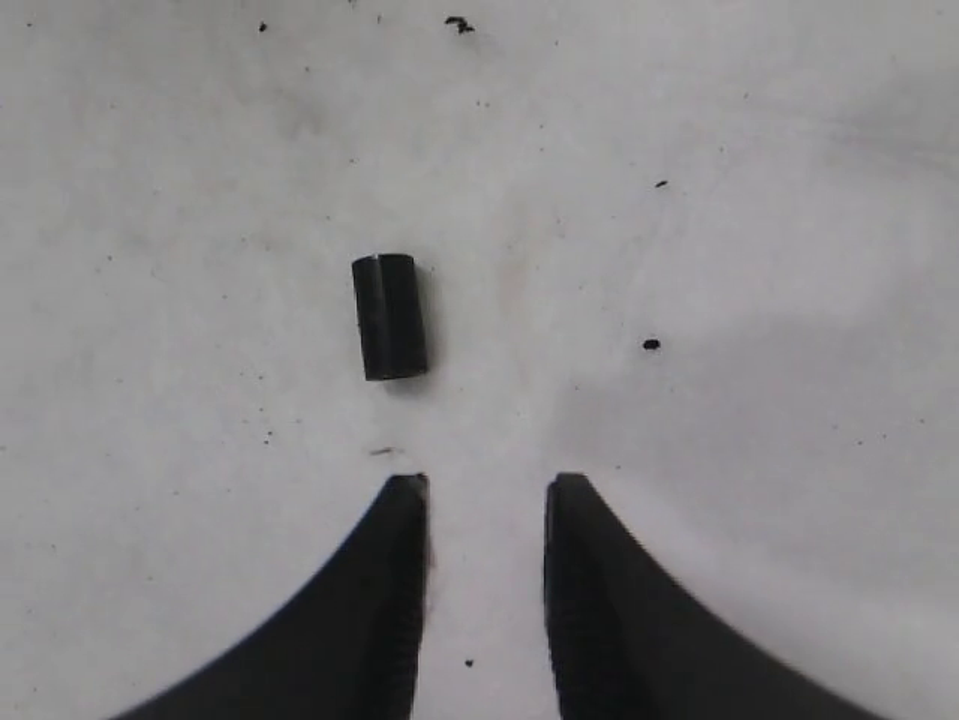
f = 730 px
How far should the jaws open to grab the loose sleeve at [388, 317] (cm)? 1.7
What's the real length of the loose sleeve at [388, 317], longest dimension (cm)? 3.5
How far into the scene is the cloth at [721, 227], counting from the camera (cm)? 20.5
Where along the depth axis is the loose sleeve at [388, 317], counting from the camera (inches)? 8.0
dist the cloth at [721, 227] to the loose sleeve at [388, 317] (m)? 0.096
